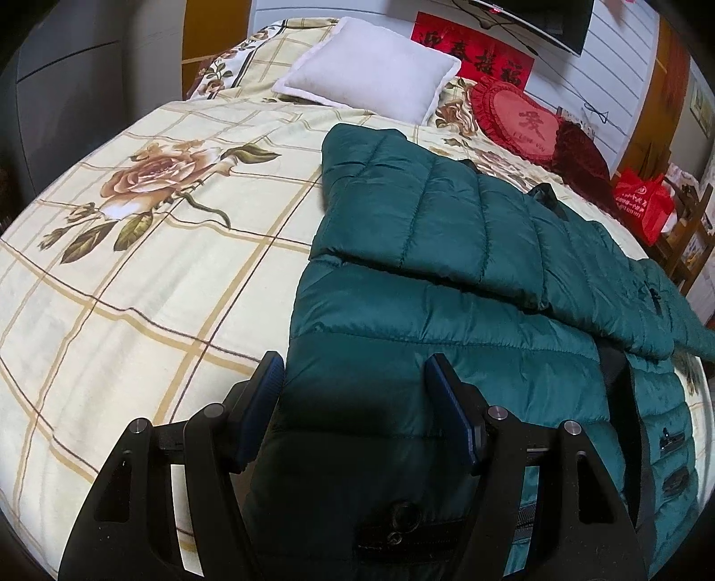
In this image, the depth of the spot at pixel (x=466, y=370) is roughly 12 centimeters.
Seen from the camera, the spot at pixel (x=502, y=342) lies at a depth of 13 centimeters.
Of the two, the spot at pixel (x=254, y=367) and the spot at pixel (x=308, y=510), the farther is the spot at pixel (x=254, y=367).
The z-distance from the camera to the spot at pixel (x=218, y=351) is 13 centimeters.
